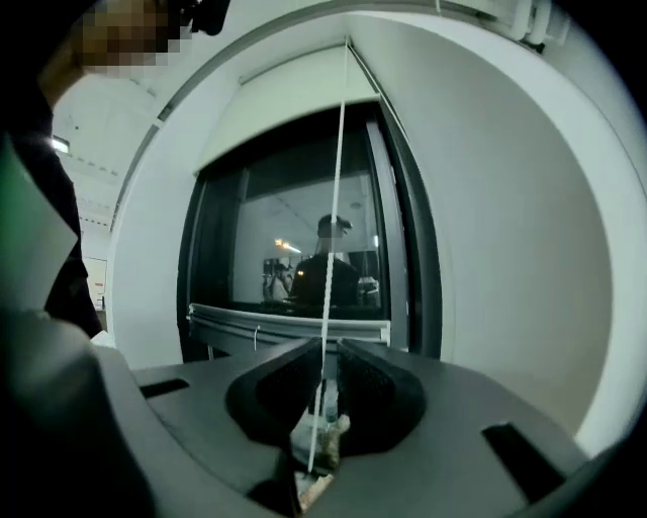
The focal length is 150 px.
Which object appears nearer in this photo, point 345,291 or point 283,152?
point 345,291

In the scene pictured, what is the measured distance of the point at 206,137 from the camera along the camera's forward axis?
0.554m

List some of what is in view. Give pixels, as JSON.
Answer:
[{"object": "bead chain", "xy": [335, 203]}, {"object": "roller blind", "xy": [288, 106]}]

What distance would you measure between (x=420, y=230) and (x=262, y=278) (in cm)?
38.0

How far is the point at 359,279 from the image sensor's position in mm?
316

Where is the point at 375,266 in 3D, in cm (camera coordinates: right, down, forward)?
(10.6, 1.8, 30.9)

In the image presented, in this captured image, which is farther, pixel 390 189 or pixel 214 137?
pixel 214 137

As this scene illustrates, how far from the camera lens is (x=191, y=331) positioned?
0.447 meters

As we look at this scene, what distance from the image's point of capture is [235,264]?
431mm

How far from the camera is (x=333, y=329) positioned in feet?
0.967

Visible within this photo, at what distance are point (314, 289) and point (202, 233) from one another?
0.521 m

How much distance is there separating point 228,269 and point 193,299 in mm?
244

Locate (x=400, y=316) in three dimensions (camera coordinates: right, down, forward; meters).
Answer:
(0.139, 0.106, 0.252)

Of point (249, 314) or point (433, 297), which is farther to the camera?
point (249, 314)

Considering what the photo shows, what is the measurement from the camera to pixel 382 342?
0.258m

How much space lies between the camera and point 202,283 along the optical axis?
46.9 cm

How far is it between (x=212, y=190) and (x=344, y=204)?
57.9 cm

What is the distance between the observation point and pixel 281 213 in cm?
40.4
